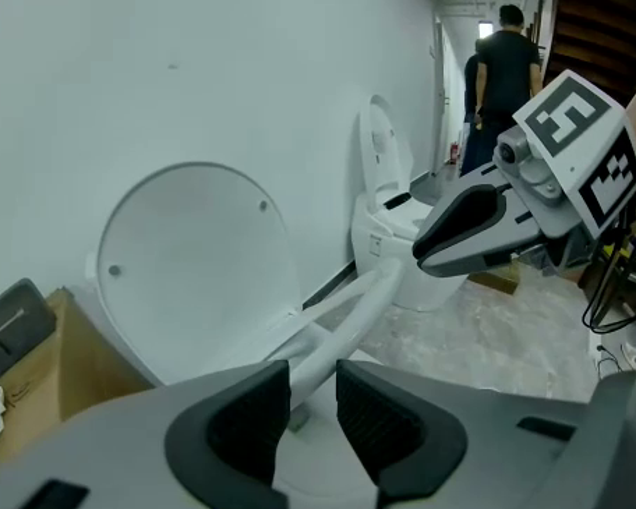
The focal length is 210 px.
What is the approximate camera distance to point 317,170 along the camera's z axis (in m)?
0.848

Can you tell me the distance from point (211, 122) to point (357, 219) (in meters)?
0.808

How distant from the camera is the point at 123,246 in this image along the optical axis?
0.777 feet

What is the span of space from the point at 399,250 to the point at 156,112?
1.001 metres

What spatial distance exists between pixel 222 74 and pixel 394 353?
3.981 feet

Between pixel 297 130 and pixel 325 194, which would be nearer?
pixel 297 130

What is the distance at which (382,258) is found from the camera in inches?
40.39

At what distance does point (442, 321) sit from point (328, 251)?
0.727 meters

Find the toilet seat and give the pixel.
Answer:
[350,310]

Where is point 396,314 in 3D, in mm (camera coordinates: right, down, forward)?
(430, 326, 1087)

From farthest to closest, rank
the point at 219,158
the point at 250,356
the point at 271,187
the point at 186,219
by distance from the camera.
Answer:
the point at 271,187, the point at 219,158, the point at 250,356, the point at 186,219

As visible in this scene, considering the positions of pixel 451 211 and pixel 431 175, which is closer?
pixel 451 211

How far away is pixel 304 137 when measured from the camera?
73.8cm

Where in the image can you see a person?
[504, 66]

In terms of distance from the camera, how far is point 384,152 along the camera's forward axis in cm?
103.2

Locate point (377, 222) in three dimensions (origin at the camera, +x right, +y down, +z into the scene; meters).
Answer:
(0.281, -0.153, 0.977)

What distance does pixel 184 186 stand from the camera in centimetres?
29.3

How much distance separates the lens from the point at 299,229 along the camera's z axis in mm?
863

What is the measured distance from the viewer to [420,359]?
2.797ft
